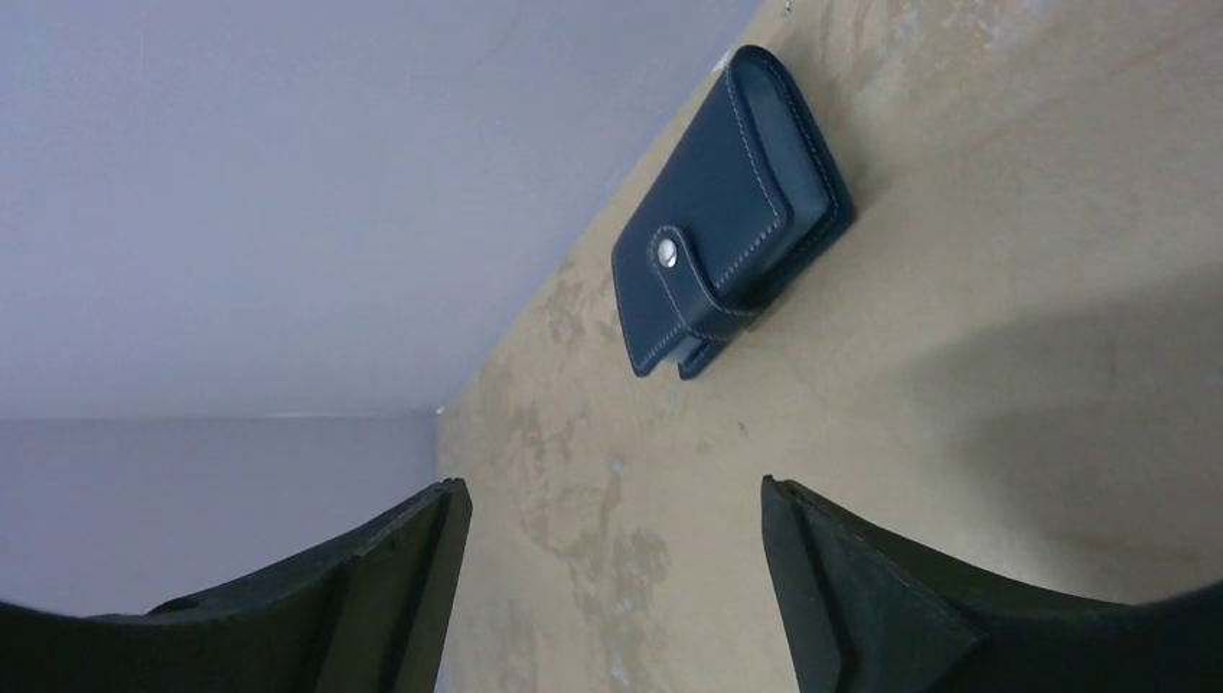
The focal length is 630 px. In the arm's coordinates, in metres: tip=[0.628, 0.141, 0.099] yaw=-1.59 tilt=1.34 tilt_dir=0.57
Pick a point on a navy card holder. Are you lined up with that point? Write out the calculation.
Navy card holder: pixel (744, 210)
Where the gripper would land if lowered straight down: (864, 501)
Gap right in the picture ~ -0.008 m
Gap up in the picture ~ 0.086 m
Picture right, in the arm's axes = (cos(yaw), sin(yaw)) = (cos(-1.59), sin(-1.59)) = (-0.019, -1.000)
Picture up, in the arm's axes = (-sin(yaw), cos(yaw)) = (1.000, -0.019)
Move = gap right * picture right + gap up * picture up = -0.008 * (-0.019, -1.000) + 0.086 * (1.000, -0.019) = (0.086, 0.006) m
Goal = tip + move = (0.628, 0.141) + (0.086, 0.006) = (0.714, 0.147) m
Length of the move = sqrt(0.086**2 + 0.006**2) = 0.086 m
Lined up (within 0.02 m)? 0.086 >= 0.02, so no
